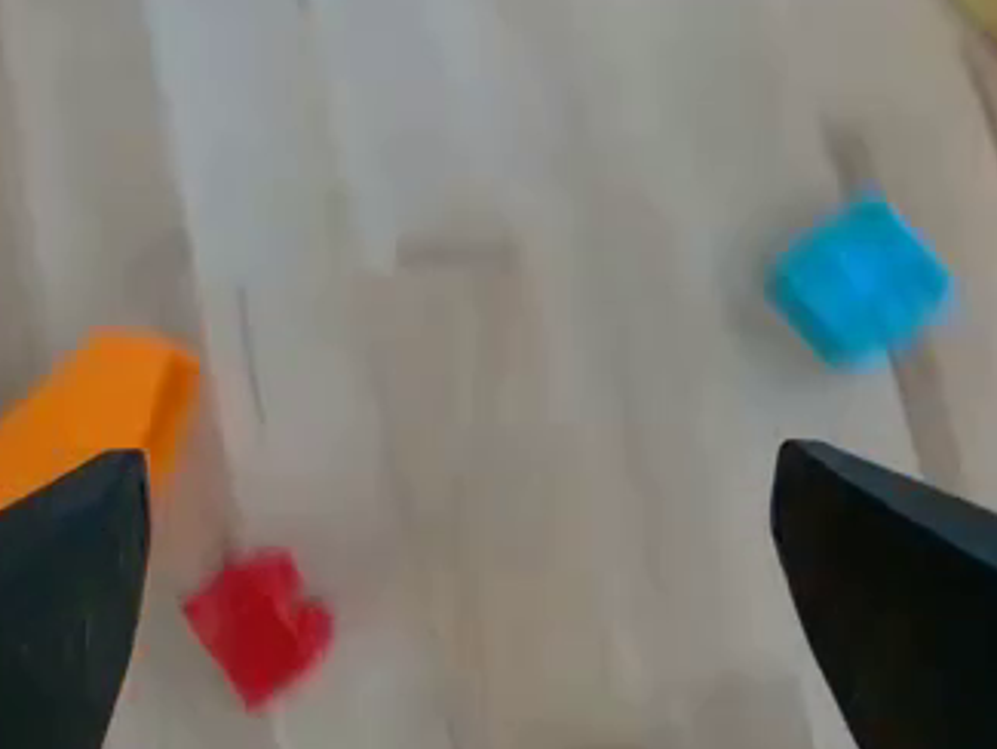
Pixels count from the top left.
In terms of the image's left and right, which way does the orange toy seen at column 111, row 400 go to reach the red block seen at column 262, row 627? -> right
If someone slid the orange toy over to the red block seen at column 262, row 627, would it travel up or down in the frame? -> down
